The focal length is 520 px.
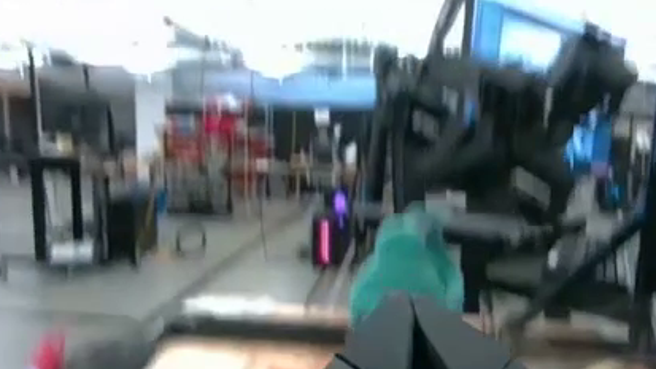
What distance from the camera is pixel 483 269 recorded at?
0.806m

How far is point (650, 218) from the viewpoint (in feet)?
2.316

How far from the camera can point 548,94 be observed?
439mm

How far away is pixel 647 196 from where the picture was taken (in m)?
0.702

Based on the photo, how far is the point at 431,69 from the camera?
0.507 m

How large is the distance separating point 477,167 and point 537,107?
2.82 inches

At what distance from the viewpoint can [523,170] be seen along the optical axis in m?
0.425

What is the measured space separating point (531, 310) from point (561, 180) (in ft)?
1.231

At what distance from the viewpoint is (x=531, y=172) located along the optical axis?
0.423 metres

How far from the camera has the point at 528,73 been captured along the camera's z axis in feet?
1.430

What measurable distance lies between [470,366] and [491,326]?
65.8 cm

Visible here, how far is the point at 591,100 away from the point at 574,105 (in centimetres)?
1.8

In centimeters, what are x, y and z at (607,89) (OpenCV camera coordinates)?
(24.2, -8.2, 43.4)

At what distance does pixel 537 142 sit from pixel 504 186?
47 mm

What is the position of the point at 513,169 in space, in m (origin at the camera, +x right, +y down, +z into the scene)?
(0.157, -0.012, 0.426)

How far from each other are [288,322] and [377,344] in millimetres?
682

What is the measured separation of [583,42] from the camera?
1.452 feet

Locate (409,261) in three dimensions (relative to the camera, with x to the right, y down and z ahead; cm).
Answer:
(5.8, 5.5, 35.8)
